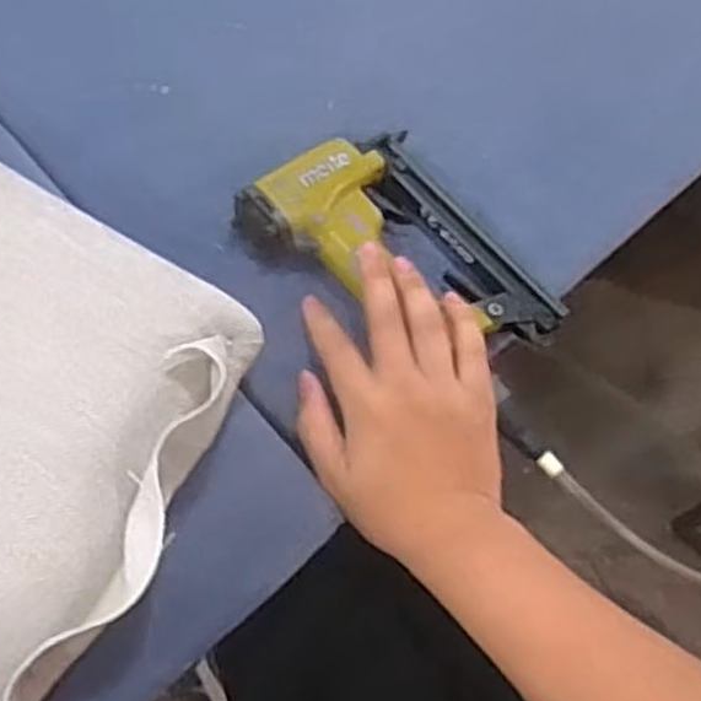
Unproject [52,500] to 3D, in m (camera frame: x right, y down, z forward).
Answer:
(-0.147, 0.073, 0.422)

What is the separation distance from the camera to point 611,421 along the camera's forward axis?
1.43 m

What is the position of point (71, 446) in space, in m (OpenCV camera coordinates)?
(-0.141, 0.048, 0.432)

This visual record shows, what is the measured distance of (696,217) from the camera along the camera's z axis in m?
1.81

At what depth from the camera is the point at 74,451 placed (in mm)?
432

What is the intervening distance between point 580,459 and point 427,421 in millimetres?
998

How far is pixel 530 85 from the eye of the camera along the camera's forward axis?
2.295 ft

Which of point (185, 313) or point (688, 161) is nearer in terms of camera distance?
point (185, 313)

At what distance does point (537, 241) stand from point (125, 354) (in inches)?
12.84

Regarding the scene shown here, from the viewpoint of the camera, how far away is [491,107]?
687mm

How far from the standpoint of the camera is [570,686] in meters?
0.42

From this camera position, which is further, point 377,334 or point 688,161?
point 688,161

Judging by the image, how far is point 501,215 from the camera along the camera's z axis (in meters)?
0.65

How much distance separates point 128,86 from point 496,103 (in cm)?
28.9

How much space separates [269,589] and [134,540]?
0.10 metres

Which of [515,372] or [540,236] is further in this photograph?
[515,372]

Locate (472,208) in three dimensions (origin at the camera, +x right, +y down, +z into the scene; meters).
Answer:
(0.088, -0.105, 0.640)

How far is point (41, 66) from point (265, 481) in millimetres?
378

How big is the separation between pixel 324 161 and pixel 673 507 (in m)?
1.05

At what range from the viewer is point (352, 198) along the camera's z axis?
577 mm

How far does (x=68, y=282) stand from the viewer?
464 millimetres

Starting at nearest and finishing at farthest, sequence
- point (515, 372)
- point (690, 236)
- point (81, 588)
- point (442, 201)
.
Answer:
point (81, 588) < point (442, 201) < point (515, 372) < point (690, 236)

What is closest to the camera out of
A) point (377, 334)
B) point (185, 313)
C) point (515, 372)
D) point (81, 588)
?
point (81, 588)
